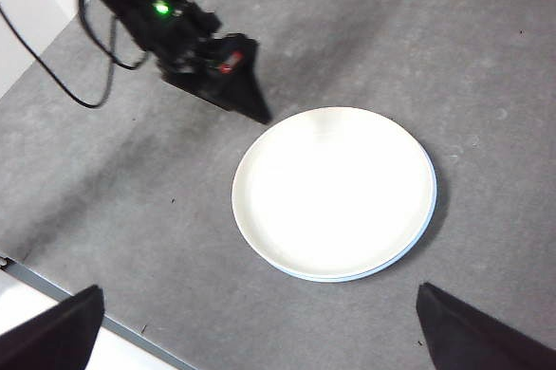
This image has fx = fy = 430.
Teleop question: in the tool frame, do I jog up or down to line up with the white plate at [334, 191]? down
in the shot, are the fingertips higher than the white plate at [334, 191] no
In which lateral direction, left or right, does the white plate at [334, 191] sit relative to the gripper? right
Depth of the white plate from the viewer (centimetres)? about 46.1 cm
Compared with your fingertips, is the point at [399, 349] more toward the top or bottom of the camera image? bottom
